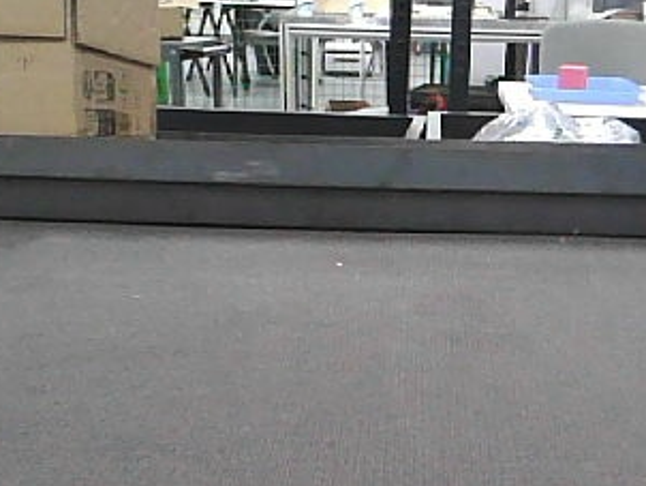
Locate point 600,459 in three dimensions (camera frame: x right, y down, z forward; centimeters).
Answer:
(13.6, 10.6, 50.6)

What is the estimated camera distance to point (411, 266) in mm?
833

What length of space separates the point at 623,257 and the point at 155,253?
14.97 inches

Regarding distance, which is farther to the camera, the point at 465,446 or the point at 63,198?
the point at 63,198

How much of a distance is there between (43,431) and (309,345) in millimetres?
179

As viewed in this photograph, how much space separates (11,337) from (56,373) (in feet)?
0.244

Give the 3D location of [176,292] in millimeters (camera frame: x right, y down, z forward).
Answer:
(-104, 36, 769)

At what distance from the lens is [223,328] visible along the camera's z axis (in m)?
0.694

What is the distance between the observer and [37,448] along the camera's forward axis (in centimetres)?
52.5

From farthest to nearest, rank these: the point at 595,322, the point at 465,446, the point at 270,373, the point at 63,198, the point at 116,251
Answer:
the point at 63,198 > the point at 116,251 > the point at 595,322 > the point at 270,373 > the point at 465,446

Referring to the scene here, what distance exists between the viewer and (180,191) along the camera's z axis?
3.102 feet

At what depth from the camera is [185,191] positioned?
0.945 meters

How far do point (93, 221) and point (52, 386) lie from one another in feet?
1.238

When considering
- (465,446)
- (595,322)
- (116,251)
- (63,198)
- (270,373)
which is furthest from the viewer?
(63,198)

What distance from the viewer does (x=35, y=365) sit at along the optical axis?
2.076 ft

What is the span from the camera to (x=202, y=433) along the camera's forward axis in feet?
1.771

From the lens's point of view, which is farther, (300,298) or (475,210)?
(475,210)

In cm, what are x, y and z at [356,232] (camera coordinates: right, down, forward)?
(2.9, -0.9, 93.5)

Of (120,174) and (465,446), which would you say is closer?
(465,446)

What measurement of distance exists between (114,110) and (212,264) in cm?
27.6

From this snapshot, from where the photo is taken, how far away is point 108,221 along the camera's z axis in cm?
96.0

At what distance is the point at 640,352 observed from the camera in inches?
25.46

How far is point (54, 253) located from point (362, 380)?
1.162 feet
